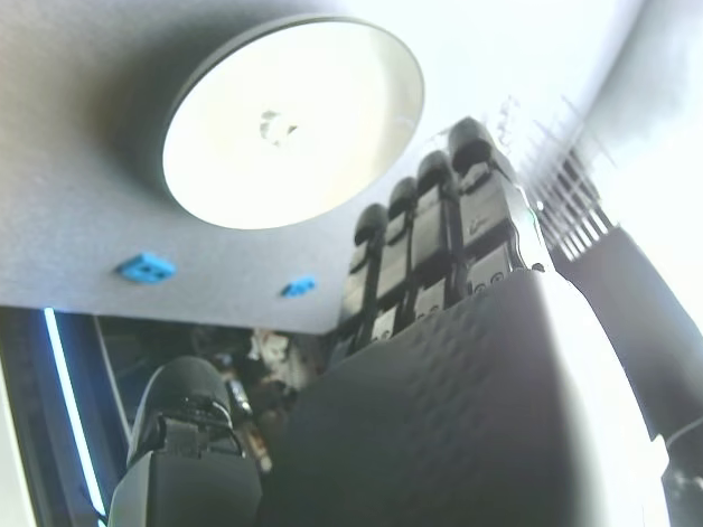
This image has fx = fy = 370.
Based on this photo, what's the distance between the spot at (677, 78) and the spot at (119, 420)?
[A] 126.9 inches
[B] 64.3 inches
[C] 32.5 inches
C
Along the viewing direction, how far away is the spot at (119, 420)?
[A] 22.4 inches
[B] 32.4 inches
A
Does the spot at (156, 274) sit beyond the 7 inches mark from the camera?
[A] Yes
[B] No
A
How far away does the spot at (268, 323) sit from the point where this was shot?
[A] 12.9 inches
[B] 55.1 inches
[C] 113.6 inches
[D] 26.7 inches
D
Let me know the depth of the spot at (684, 38).
[A] 5.9 inches
[B] 12.4 inches
B
Measure the straight-line distance from the spot at (685, 269) to the spot at (684, 38).
[A] 7.9 inches
[B] 5.5 inches
[C] 3.8 inches
[D] 11.4 inches
D
How far would I have to move to get from the spot at (268, 323) to the spot at (156, 274) in a straight line?
[A] 7.5 inches
[B] 42.7 inches
[C] 13.3 inches
[D] 23.9 inches
C
Say the depth of the spot at (312, 238).
[A] 17.8 inches
[B] 34.1 inches
A
